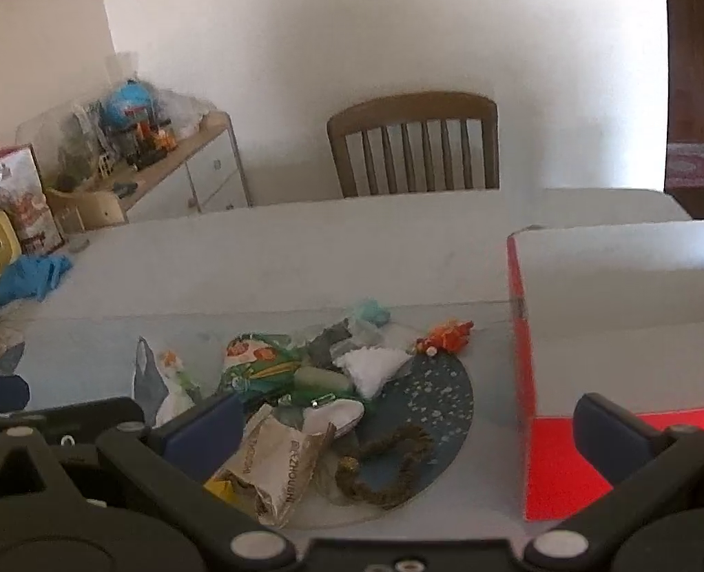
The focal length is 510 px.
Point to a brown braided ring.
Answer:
(385,463)

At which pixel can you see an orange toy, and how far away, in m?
(447, 335), 0.468 m

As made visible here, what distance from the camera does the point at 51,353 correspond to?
1.994 feet

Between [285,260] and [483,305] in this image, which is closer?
[483,305]

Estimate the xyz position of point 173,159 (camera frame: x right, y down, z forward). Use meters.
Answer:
(-0.459, -0.315, 1.223)

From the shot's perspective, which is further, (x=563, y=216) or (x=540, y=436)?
(x=563, y=216)

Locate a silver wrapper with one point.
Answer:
(275,463)

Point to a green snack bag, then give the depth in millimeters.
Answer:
(257,363), 449 millimeters

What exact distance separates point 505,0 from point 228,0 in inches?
30.24

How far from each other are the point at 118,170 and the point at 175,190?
21.8 centimetres

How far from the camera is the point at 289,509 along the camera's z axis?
337mm

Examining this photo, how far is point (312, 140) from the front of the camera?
146.4 centimetres

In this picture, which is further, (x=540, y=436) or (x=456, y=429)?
(x=456, y=429)

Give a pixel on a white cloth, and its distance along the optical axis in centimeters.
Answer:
[371, 366], 44.0 centimeters

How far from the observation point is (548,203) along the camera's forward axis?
2.231 ft

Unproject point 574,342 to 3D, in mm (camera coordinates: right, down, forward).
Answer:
(203, 53, 440)

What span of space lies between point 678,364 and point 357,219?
1.606 feet

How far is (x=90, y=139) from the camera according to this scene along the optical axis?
119.4cm

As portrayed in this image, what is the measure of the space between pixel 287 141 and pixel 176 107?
351 millimetres

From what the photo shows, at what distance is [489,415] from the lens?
1.289ft

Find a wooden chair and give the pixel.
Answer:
(416, 142)

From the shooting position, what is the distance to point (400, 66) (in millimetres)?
1305

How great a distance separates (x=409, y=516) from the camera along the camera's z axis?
33.1 cm
